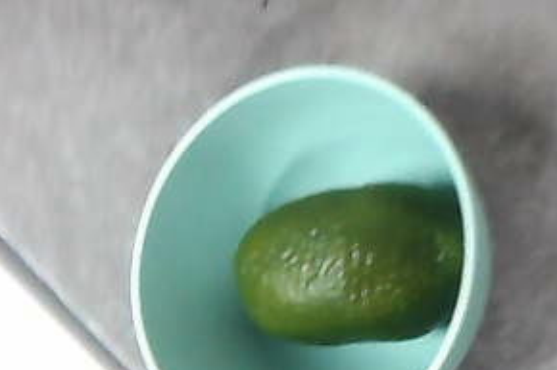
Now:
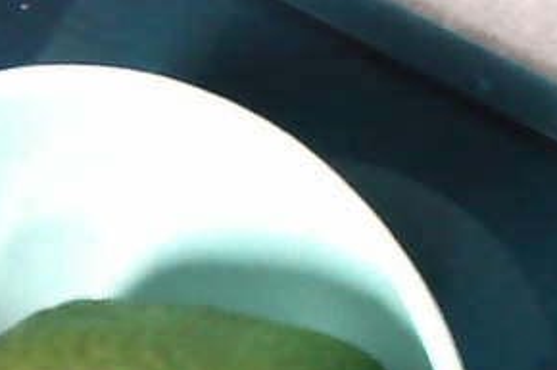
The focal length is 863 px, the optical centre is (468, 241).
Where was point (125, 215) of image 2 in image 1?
out of view
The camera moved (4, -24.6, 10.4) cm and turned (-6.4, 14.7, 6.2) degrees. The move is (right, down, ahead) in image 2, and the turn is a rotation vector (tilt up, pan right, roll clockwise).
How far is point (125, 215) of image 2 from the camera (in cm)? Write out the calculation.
Match in image 1: out of view, so can't triangulate
Estimated depth ≈ 14.8 cm
